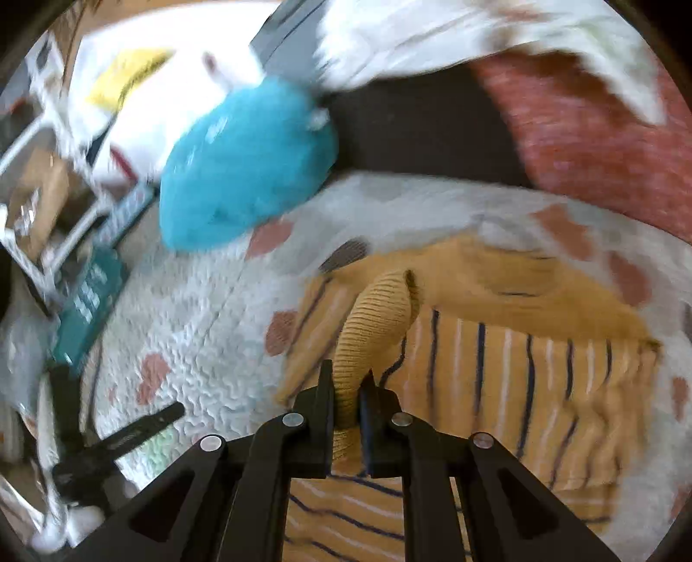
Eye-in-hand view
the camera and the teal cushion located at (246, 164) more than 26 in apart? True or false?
false

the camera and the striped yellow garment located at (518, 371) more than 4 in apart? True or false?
true

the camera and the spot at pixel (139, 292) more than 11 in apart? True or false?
true

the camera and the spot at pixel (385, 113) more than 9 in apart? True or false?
true

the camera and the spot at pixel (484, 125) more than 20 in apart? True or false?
false

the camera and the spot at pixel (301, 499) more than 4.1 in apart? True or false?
true

